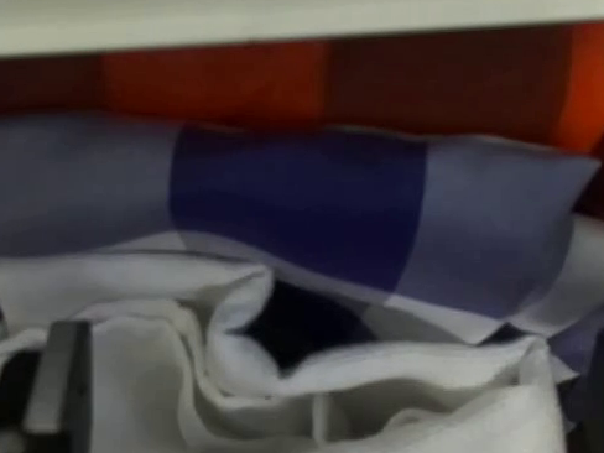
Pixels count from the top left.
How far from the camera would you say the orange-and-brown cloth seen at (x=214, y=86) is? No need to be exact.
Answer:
16cm
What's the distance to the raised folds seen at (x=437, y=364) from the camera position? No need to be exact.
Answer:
19cm
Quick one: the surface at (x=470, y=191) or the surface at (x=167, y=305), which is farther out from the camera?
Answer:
the surface at (x=167, y=305)
